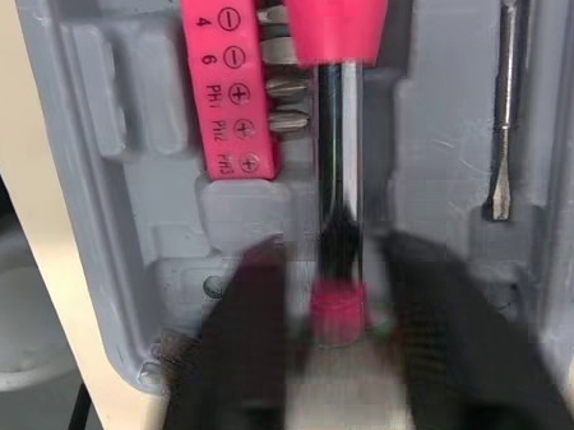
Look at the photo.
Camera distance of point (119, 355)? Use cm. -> Approx. 14.1 cm
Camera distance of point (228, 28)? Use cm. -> Approx. 10.5 cm
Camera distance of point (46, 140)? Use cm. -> Approx. 14.2 cm
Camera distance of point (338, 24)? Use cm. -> Approx. 8.4 cm
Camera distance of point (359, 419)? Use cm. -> Approx. 9.4 cm
